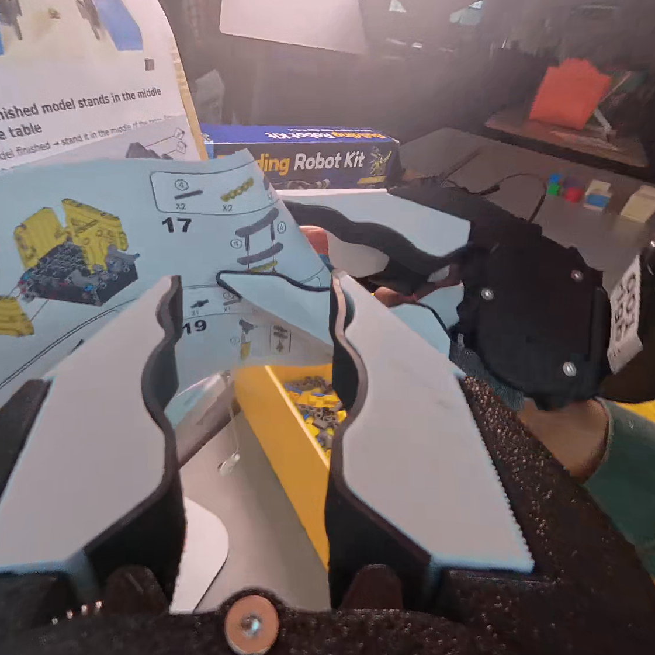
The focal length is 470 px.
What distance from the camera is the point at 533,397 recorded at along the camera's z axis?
0.210 metres

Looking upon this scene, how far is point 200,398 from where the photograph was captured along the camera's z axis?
24.7 cm

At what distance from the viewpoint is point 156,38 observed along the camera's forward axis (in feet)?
0.790

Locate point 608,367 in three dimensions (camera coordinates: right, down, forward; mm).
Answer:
(111, 16, 211)

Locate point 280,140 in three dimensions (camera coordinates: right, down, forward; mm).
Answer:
(-55, -196, 492)

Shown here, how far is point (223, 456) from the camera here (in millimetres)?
420

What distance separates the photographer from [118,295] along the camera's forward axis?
0.625ft

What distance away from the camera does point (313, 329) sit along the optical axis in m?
0.199

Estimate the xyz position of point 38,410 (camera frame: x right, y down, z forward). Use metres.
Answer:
(-0.053, 0.015, 0.079)

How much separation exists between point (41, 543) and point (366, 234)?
187 millimetres

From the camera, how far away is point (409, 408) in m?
0.090

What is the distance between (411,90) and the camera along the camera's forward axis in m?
0.633

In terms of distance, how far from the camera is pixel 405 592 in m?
0.068
